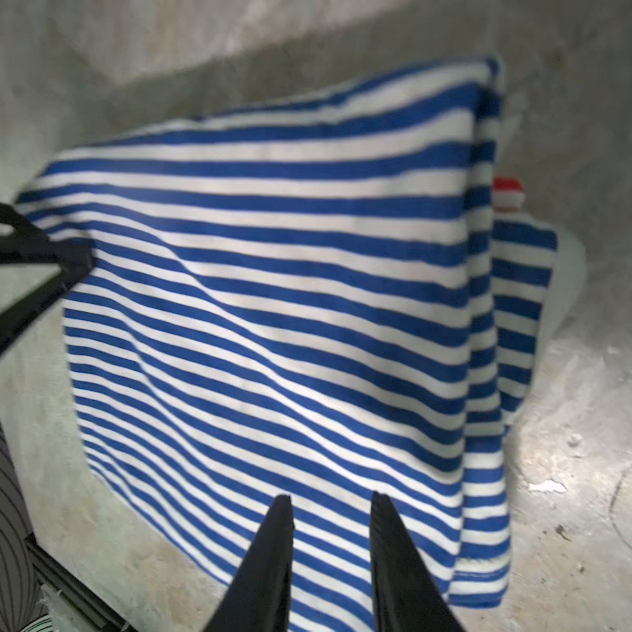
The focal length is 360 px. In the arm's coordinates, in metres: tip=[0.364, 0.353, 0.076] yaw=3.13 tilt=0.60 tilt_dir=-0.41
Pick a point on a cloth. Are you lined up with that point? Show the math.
Cloth: at (306, 308)
Spot straight below the gripper: (373, 451)
Error right in the picture ≈ -0.022 m
Error up in the picture ≈ 0.045 m
Picture right, in the arm's axes = (cos(yaw), sin(yaw)) = (cos(3.13), sin(3.13)) = (-1.000, 0.012)
Picture up, in the arm's axes = (-sin(yaw), cos(yaw)) = (-0.012, -1.000)
Move = error right × picture right + error up × picture up = -0.022 × (-1.000, 0.012) + 0.045 × (-0.012, -1.000) = (0.021, -0.045) m
Target = tip + move = (0.364, 0.353) + (0.021, -0.045) = (0.385, 0.308) m
Length of the move = √(0.021² + (-0.045)²) = 0.050 m
Lined up (within 0.02 m)? 0.050 ≥ 0.02, so no
